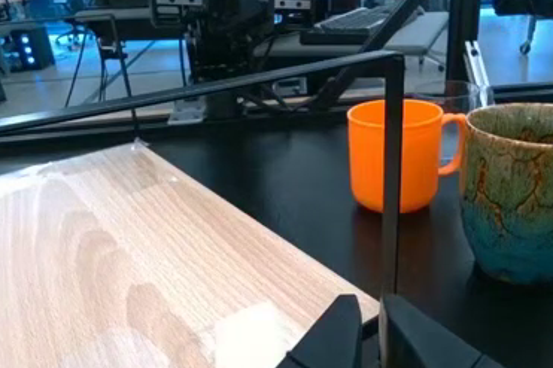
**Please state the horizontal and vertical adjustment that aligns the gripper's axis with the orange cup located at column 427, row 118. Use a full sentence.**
Along its own axes, the gripper should go toward the orange cup located at column 427, row 118 by 8.2 centimeters right and 0.5 centimeters up.

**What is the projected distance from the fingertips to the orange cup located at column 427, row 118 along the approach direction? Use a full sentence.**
The forward distance from the fingertips along the tool axis to the orange cup located at column 427, row 118 is 36.0 centimeters.

